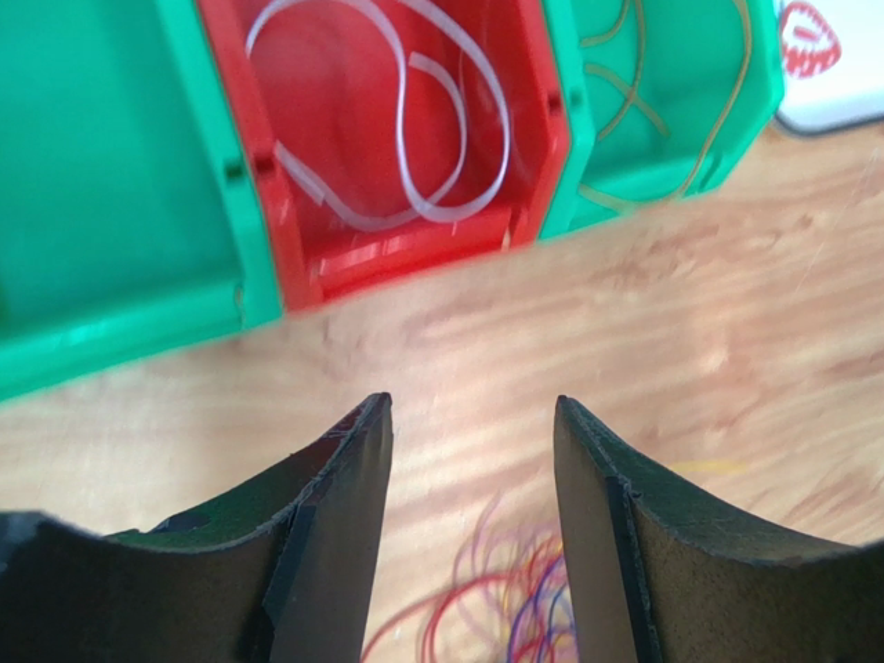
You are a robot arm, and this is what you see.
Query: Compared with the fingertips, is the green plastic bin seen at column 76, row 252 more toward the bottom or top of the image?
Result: The green plastic bin seen at column 76, row 252 is nearer the top of the image than the fingertips.
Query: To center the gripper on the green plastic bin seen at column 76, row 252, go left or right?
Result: I'd say left.
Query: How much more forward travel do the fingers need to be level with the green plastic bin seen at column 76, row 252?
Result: 97 mm ahead.
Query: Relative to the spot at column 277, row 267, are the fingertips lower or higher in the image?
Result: The fingertips are lower in the image.
